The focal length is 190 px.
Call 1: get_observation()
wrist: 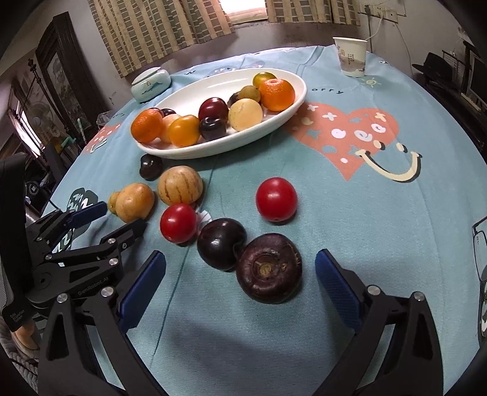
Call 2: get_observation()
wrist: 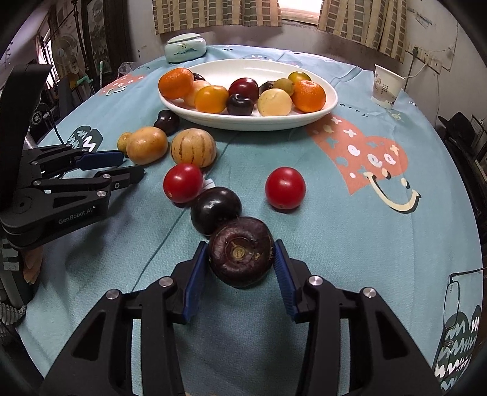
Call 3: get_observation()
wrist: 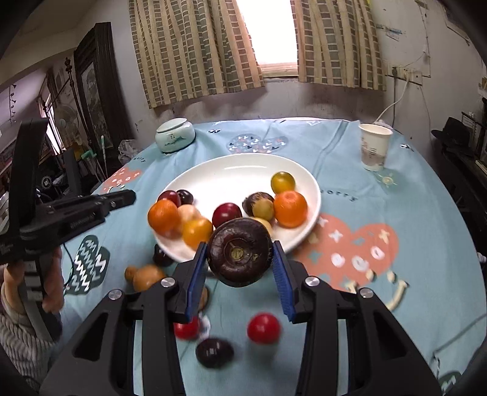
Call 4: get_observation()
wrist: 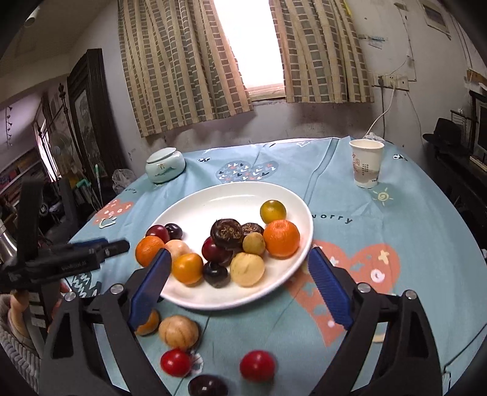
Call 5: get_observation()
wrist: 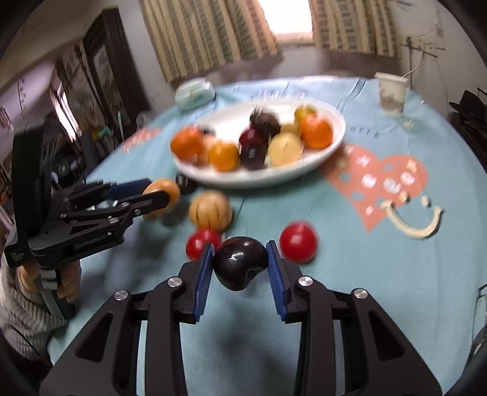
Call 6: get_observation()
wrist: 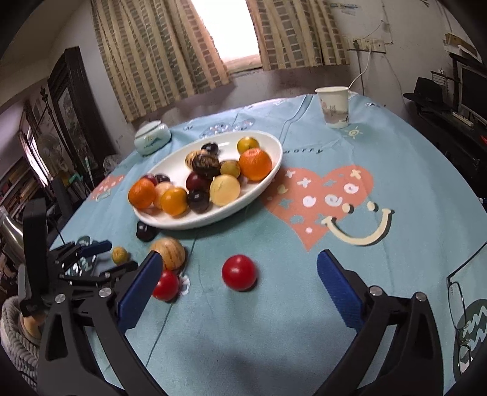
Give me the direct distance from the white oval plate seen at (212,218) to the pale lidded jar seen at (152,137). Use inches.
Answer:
19.0
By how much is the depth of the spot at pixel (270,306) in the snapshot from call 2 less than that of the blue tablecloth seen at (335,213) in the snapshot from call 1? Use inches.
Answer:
1.1
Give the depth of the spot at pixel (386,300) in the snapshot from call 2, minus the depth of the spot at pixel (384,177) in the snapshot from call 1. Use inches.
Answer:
-1.6
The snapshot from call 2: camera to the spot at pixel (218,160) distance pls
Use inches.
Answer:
6.9
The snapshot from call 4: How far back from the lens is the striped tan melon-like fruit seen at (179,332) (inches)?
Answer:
5.4
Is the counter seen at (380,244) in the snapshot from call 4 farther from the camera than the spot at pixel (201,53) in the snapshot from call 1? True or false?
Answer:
false
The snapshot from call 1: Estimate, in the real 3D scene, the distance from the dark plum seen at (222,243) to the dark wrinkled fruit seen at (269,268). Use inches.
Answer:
1.3
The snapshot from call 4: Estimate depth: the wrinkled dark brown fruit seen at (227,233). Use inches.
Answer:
8.3
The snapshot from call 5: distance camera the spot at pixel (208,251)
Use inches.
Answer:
4.1
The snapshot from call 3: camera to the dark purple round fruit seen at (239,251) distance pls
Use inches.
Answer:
4.2
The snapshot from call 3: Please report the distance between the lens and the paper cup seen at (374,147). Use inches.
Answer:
11.0
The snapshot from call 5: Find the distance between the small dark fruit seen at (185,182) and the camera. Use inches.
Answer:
9.0
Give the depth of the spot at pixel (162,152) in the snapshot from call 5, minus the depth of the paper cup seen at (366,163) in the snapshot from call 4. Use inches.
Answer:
3.0
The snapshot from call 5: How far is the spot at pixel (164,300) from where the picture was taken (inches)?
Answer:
2.4
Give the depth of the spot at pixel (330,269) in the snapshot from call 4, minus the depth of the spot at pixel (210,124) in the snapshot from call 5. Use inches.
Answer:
-9.9
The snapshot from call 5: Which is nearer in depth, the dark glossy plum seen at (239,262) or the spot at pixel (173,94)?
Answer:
dark glossy plum seen at (239,262)
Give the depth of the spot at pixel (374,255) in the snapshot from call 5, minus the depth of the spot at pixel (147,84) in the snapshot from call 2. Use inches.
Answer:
-8.3
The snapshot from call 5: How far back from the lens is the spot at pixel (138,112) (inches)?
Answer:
54.9
